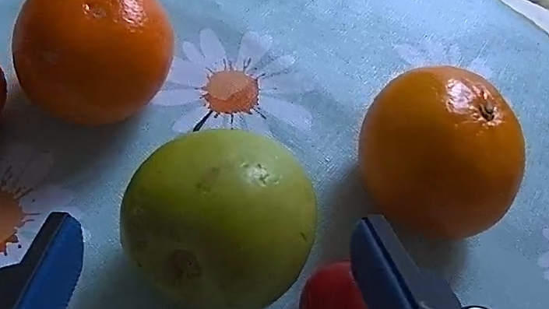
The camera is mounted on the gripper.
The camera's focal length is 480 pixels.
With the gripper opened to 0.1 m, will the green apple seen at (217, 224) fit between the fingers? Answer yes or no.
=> Yes.
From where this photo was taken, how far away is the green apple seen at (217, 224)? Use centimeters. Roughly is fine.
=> 11 cm.
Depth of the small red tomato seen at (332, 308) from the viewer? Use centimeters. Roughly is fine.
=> 12 cm.
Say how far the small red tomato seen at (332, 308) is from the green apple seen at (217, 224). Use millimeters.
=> 46 mm.
